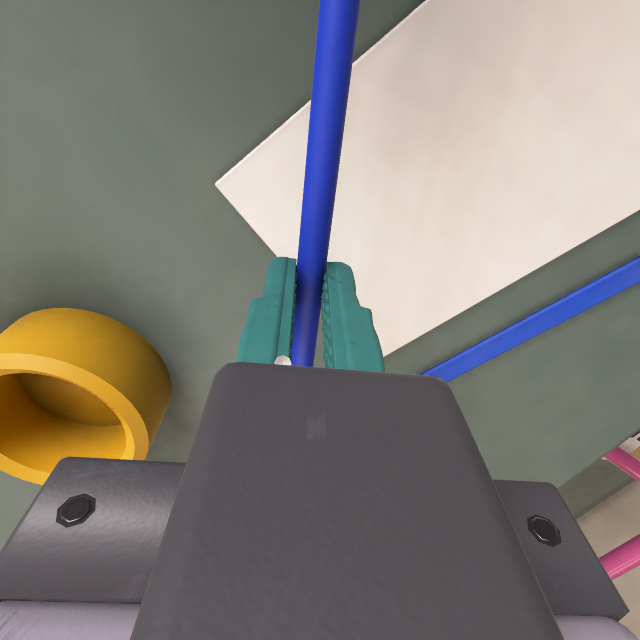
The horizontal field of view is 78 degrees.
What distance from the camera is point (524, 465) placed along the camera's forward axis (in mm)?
353

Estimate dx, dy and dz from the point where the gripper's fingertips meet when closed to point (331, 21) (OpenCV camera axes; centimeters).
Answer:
(0.8, -6.7, -5.5)

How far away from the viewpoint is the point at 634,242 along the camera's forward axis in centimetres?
24.2

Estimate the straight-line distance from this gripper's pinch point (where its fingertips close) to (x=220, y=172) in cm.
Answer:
9.4

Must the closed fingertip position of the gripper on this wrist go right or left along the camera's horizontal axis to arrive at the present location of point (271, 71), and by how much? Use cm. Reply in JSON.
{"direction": "left", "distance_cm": 1.9}

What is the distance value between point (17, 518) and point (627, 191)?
56.2 cm

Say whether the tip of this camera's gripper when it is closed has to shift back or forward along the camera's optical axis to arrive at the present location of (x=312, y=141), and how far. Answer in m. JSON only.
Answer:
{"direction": "back", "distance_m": 0.037}

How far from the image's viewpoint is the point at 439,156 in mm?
211

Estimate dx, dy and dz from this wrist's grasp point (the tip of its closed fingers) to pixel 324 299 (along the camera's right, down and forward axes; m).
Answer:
(0.006, 0.010, -0.020)

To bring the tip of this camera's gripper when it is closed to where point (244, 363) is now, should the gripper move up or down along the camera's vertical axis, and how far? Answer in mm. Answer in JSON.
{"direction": "down", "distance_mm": 24}

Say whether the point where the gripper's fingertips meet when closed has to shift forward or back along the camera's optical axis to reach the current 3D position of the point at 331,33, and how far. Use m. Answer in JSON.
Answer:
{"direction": "back", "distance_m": 0.054}

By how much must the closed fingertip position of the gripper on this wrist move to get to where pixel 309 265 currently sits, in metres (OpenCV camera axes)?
(0.000, -0.003, -0.016)

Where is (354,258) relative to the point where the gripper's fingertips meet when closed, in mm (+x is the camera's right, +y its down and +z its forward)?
(26, -20, 73)

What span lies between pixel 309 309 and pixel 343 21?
96 mm

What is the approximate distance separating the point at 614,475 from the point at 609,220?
6.040 ft

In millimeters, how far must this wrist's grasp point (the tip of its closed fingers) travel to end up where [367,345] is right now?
63

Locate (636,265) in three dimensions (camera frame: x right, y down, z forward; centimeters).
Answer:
(19.8, -3.4, 24.6)

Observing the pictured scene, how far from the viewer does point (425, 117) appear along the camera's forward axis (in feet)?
0.658

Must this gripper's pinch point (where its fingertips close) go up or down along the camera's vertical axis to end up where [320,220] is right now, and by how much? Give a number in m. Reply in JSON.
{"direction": "up", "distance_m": 0.018}

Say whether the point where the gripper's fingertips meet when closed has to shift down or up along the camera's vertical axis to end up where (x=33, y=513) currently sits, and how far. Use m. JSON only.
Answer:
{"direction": "down", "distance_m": 0.044}
